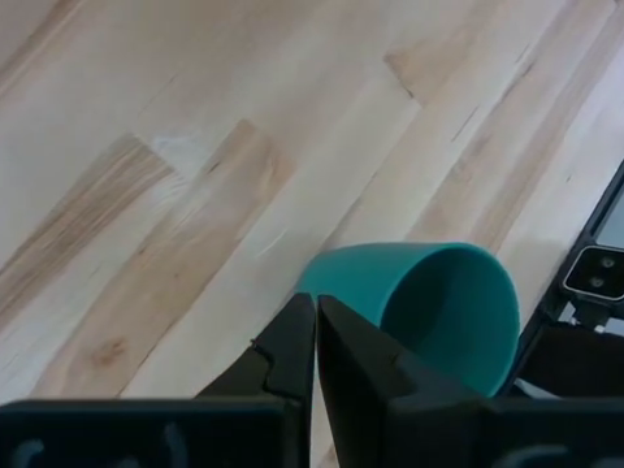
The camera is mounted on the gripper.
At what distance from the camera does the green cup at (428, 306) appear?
235 mm
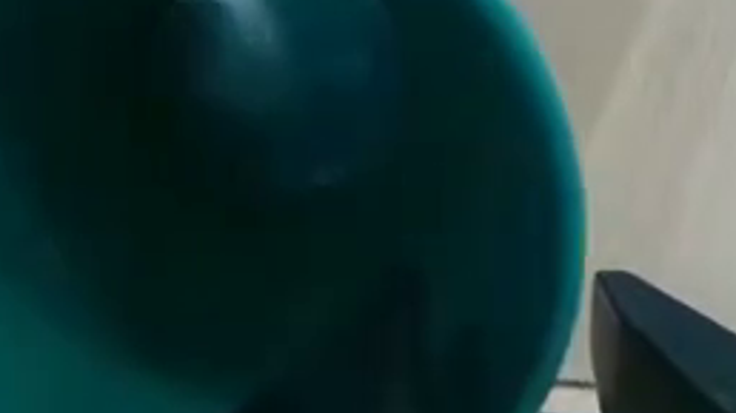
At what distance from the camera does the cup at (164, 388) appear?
127 mm
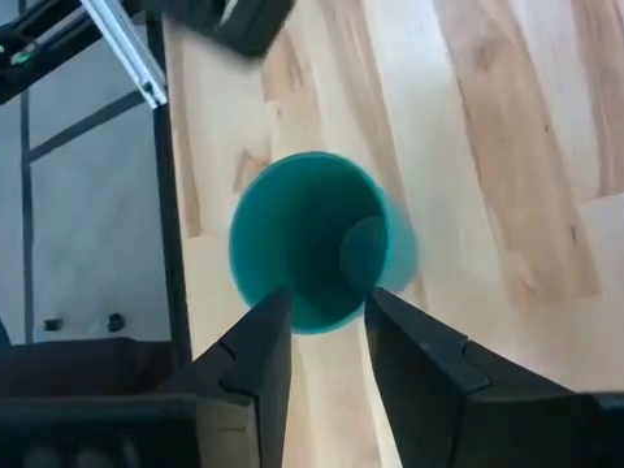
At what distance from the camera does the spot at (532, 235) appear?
231 mm
